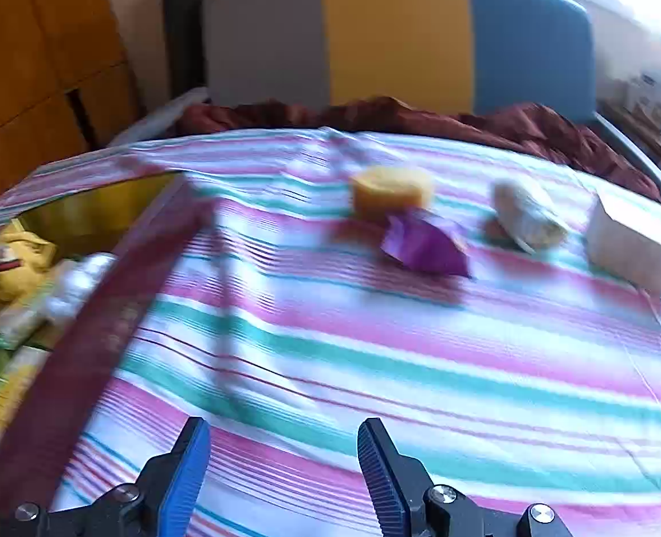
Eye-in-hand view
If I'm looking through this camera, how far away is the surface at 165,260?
Somewhere near 22.4 centimetres.
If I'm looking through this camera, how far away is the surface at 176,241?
Somewhere near 23.8 centimetres.
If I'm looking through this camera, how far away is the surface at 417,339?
Somewhere near 18.5 centimetres.
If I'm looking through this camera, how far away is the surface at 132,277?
Somewhere near 18.5 centimetres.
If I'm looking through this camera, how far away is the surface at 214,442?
Somewhere near 14.2 centimetres.
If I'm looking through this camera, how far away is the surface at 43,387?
Somewhere near 11.5 centimetres.
